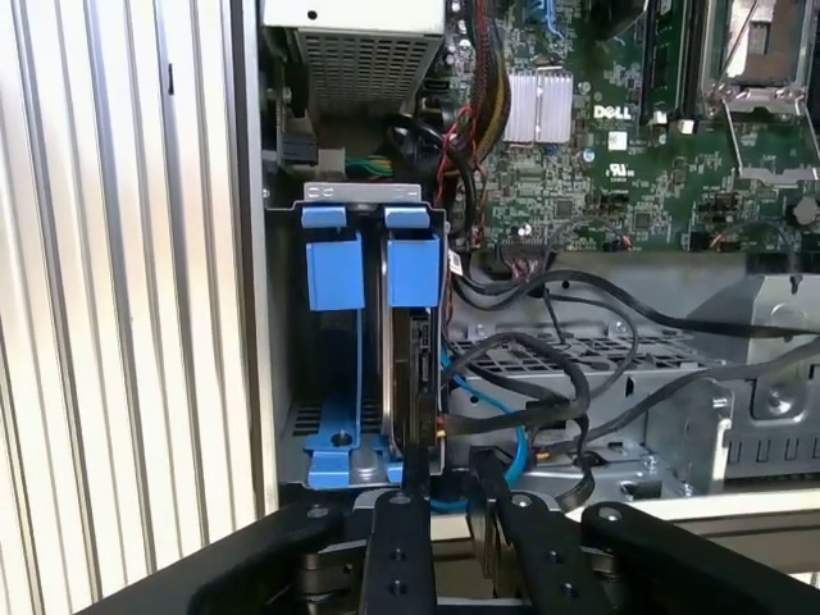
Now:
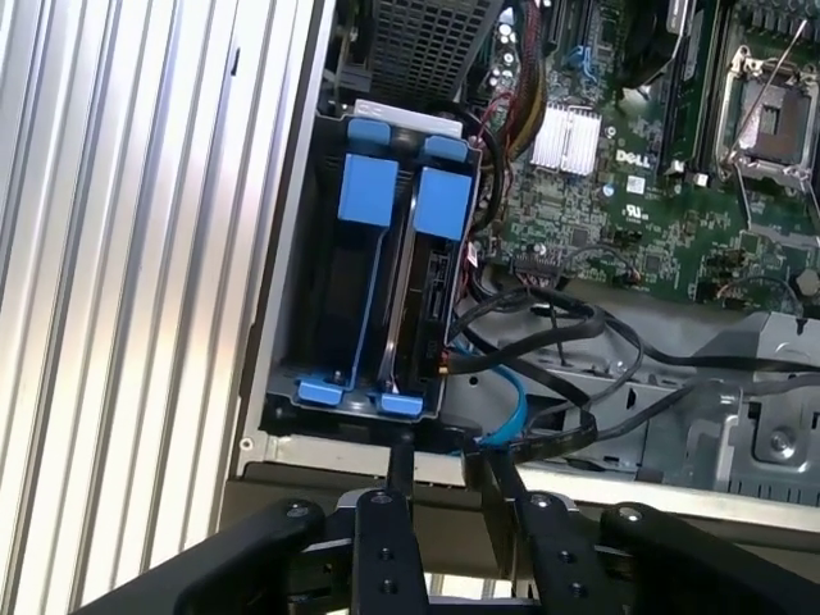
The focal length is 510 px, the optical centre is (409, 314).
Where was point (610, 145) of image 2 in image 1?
[586, 102]
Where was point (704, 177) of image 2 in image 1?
[689, 123]
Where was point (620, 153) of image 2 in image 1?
[598, 108]
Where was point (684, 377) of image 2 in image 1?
[682, 336]
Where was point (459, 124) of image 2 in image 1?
[417, 182]
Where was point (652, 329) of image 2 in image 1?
[648, 284]
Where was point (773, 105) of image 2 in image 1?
[762, 20]
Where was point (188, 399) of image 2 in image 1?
[209, 431]
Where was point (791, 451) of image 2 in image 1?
[787, 406]
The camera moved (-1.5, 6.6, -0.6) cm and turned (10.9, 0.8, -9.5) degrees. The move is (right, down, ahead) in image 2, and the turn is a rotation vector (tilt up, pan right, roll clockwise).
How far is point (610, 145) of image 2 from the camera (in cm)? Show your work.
Match in image 1: (586, 102)
Lens distortion: small
With the camera's turn undone = (586, 102) rotated by (-10.9, -0.8, 9.5) degrees = (592, 238)
Shift in y = 238 - 145 = 93 px
Pixels from centre = 238 - 314 = -76 px
Depth = (focal length * move down - pixels from centre * move ahead) / shift = (510 * 6.6 - (-76) * (-0.6)) / 93 = (3366 - 45.6) / 93 = 3320.4 / 93 = 35.7 cm
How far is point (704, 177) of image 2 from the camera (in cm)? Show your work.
Match in image 1: (689, 123)
Lens distortion: small
With the camera's turn undone = (689, 123) rotated by (-10.9, -0.8, 9.5) degrees = (687, 273)
Shift in y = 273 - 177 = 96 px
Pixels from centre = 273 - 314 = -41 px
Depth = (focal length * move down - pixels from centre * move ahead) / shift = (510 * 6.6 - (-41) * (-0.6)) / 96 = (3366 - 24.6) / 96 = 3341.4 / 96 = 34.8 cm
